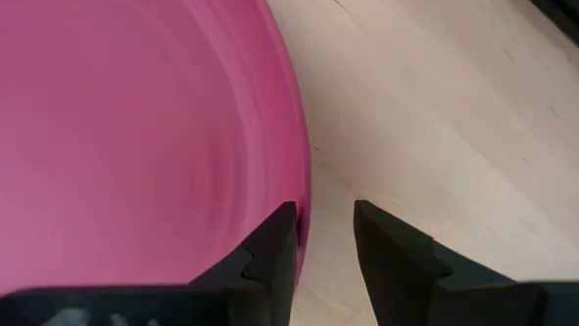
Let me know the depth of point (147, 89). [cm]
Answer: 12.8 cm.
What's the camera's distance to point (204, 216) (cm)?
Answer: 13.5 cm.
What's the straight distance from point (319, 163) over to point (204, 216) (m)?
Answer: 0.054 m.
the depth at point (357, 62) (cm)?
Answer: 12.2 cm.
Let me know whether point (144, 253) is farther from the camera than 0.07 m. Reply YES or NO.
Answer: YES.
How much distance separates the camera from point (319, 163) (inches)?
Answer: 5.1 in.
